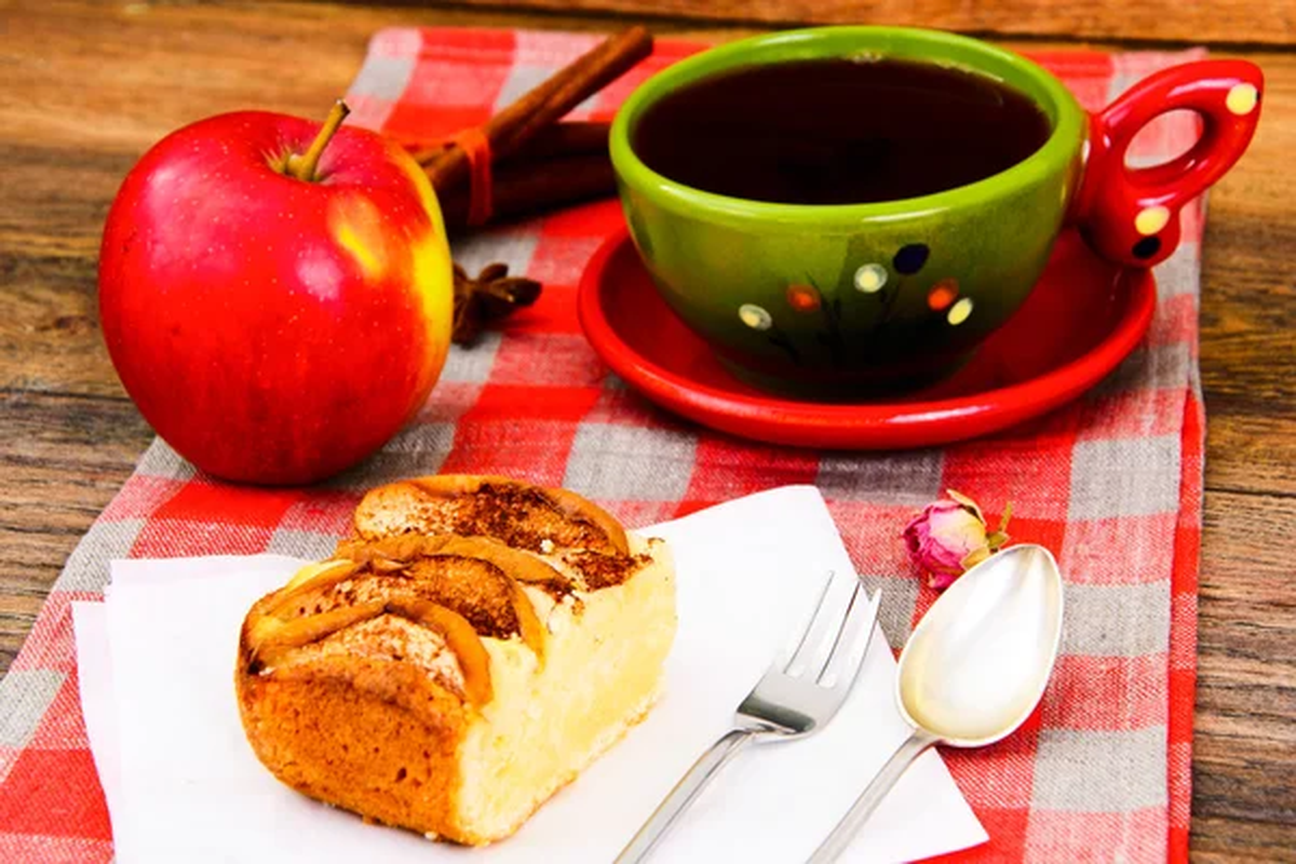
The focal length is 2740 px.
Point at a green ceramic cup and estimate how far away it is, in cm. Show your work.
Location: (910, 247)
Edges: (657, 286), (1247, 137)
Span in the image = √((1247 − 657)² + (286 − 137)²) = 609 px
Physical span ≈ 12.6 cm
Distance = focal length × physical span ÷ span in the image = 2740 × 12.6 ÷ 609 = 56.7 cm
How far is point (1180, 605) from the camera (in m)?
0.52
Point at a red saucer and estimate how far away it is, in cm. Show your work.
Location: (932, 415)
Edges: (608, 363), (1130, 351)
Span in the image = √((1130 − 608)² + (363 − 351)²) = 522 px
Physical span ≈ 11.5 cm
Distance = focal length × physical span ÷ span in the image = 2740 × 11.5 ÷ 522 = 60.4 cm
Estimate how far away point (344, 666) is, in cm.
46.7
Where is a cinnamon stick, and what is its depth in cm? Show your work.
Location: (547, 102)
Edges: (433, 182), (649, 35)
Span in the image = √((649 − 433)² + (182 − 35)²) = 261 px
Physical span ≈ 6.4 cm
Distance = focal length × physical span ÷ span in the image = 2740 × 6.4 ÷ 261 = 67.2 cm
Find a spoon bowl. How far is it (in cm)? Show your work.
Location: (983, 649)
Edges: (932, 733), (1046, 549)
Span in the image = √((1046 − 932)² + (733 − 549)²) = 216 px
Physical span ≈ 4.0 cm
Distance = focal length × physical span ÷ span in the image = 2740 × 4.0 ÷ 216 = 50.7 cm
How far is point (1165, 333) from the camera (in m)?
0.61
